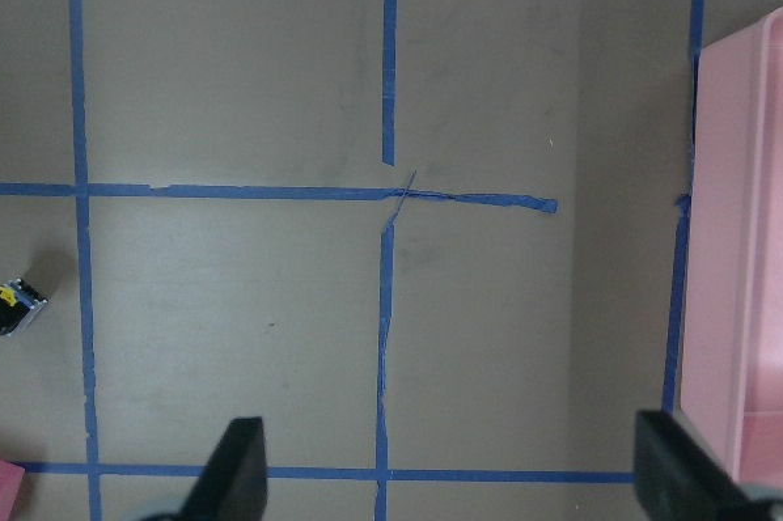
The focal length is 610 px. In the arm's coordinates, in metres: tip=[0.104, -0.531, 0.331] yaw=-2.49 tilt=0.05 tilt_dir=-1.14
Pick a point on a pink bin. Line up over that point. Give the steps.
Pink bin: pixel (745, 219)
Spot straight below the gripper: (415, 258)
Offset right in the image ≈ 0.213 m
Offset up in the image ≈ 0.032 m
Image right, in the arm's axes = (cos(yaw), sin(yaw)) = (cos(-2.49), sin(-2.49)) = (-0.795, -0.606)
Image up, in the arm's axes = (-sin(yaw), cos(yaw)) = (0.606, -0.795)
Move = offset right * image right + offset up * image up = 0.213 * (-0.795, -0.606) + 0.032 * (0.606, -0.795) = (-0.150, -0.155) m
Target = tip + move = (0.104, -0.531) + (-0.150, -0.155) = (-0.046, -0.686) m
Distance to move = sqrt((-0.150)^2 + (-0.155)^2) = 0.216 m
Lined up before the move (within 0.02 m)? 0.216 >= 0.02, so no
